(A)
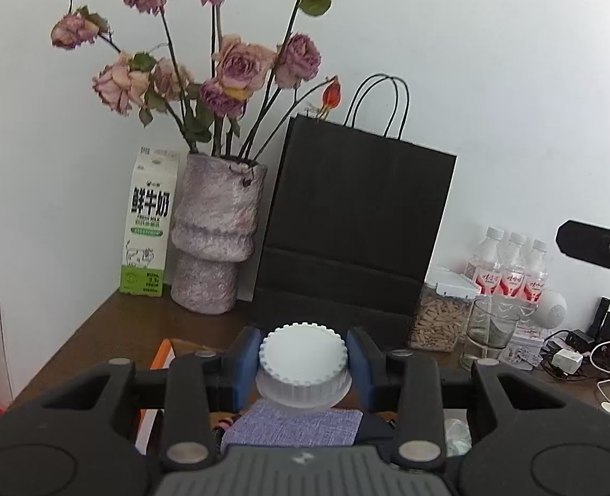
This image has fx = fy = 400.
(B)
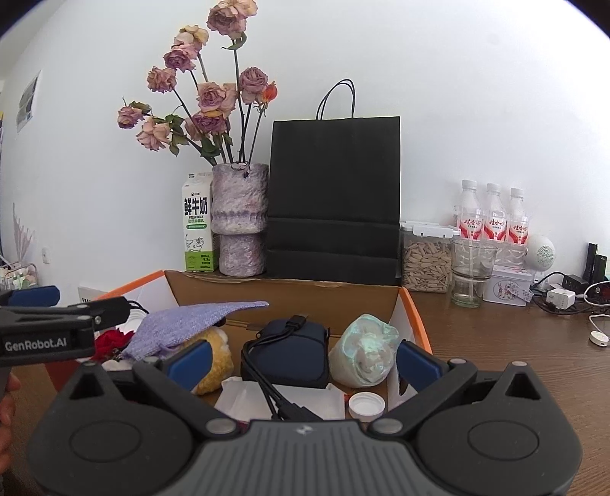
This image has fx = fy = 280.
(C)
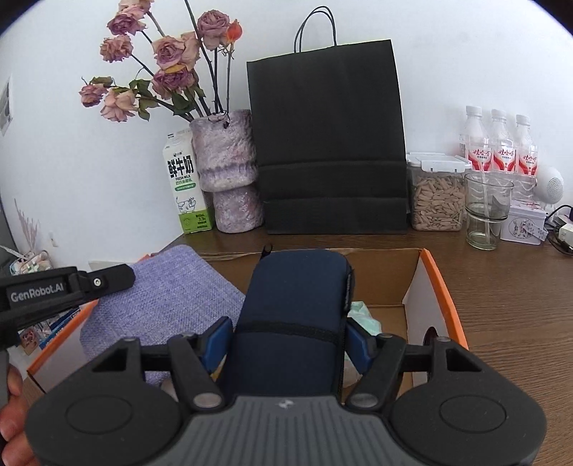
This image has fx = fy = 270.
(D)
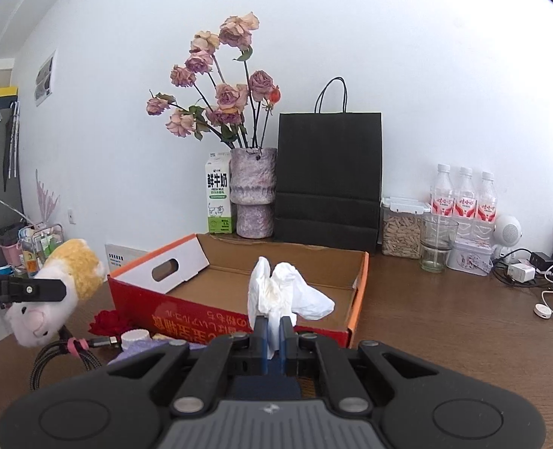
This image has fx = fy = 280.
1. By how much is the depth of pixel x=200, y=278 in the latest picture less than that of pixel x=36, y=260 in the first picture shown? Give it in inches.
7.0
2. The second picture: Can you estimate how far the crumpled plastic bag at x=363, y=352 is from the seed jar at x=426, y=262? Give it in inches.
13.1
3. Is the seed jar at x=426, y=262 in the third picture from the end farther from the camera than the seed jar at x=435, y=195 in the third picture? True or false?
True.
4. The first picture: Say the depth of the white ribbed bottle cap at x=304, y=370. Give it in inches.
4.9
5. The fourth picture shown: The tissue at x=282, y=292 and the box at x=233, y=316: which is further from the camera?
box
